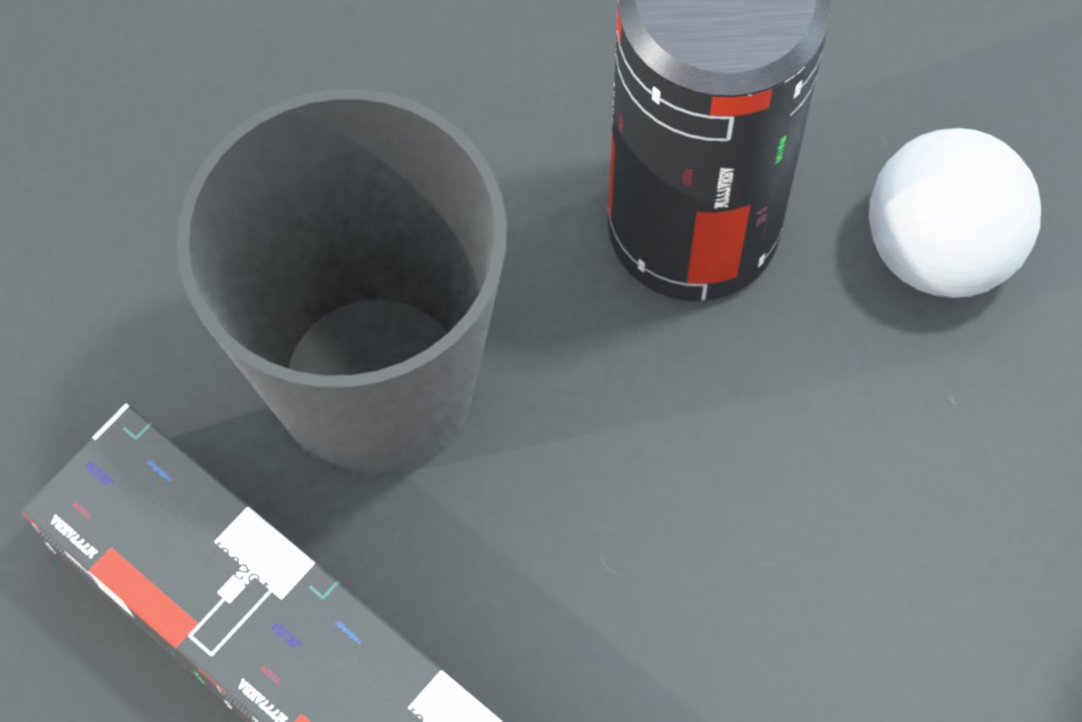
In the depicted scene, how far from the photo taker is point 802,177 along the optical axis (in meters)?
0.650

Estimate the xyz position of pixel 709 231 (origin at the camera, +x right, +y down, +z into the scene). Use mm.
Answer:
(47, -36, 585)

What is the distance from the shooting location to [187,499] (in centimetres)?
57.5

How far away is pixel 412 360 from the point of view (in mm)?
515

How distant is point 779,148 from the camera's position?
0.552 meters

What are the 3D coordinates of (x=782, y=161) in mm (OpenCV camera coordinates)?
(65, -54, 562)

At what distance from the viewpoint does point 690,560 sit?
0.604m

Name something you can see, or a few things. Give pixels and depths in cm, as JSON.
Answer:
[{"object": "ball", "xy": [954, 212], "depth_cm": 59.3}]

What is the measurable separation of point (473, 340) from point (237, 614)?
10.1 centimetres

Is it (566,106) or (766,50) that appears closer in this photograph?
(766,50)

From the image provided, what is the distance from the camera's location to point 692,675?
59.2cm

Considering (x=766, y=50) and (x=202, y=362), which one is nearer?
(x=766, y=50)

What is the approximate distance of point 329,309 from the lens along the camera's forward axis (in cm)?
62.8

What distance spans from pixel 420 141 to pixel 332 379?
0.075m

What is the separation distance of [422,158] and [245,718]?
16.2cm

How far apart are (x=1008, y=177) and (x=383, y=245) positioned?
18.0 cm

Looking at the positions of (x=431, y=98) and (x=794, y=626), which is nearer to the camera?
(x=794, y=626)

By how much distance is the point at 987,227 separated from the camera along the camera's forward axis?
0.594 metres
